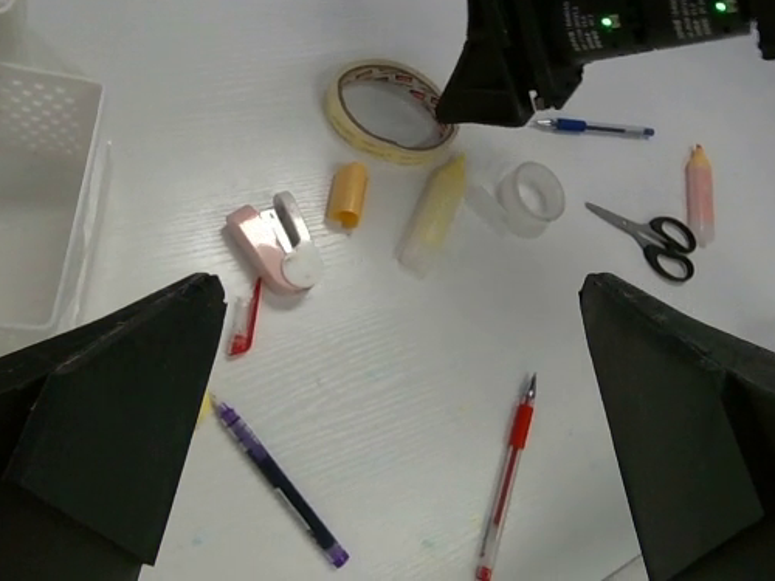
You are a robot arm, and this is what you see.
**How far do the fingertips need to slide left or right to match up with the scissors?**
8.2 inches to the right

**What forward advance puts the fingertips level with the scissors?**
9.5 inches

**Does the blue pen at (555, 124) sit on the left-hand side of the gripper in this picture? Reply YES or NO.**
NO

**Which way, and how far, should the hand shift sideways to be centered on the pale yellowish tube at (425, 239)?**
0.3 inches to the right

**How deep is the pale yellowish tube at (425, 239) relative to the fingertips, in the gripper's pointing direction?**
7.0 inches

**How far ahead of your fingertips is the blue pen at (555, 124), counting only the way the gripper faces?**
12.4 inches

